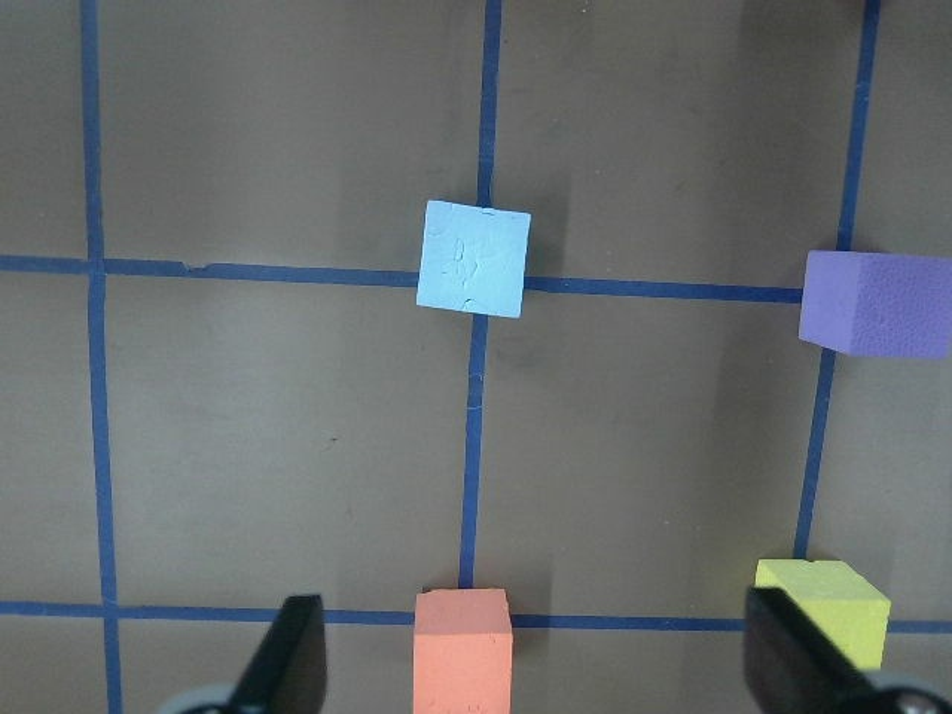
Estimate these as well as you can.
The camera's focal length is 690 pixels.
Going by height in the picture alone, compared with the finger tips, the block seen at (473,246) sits higher.
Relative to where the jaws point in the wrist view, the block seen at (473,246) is 9.4 centimeters up.
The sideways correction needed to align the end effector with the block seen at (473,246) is 1.6 centimeters left.
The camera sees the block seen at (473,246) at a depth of 39.0 centimeters.
